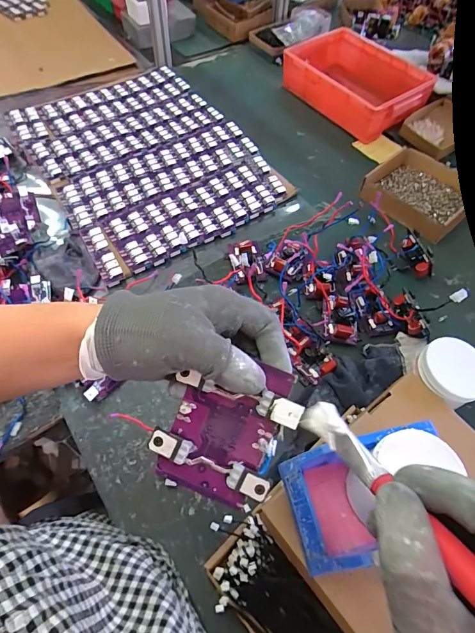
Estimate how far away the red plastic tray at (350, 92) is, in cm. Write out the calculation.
Endpoints: (287, 48), (409, 114)
Real size ≈ 39.1 cm
Apparent size = √((409 − 287)² + (114 − 48)²) = 139 px
Focal length ≈ 380 px
Distance from the camera = focal length × real size ÷ apparent size = 380 × 39.1 ÷ 139 = 106.9 cm
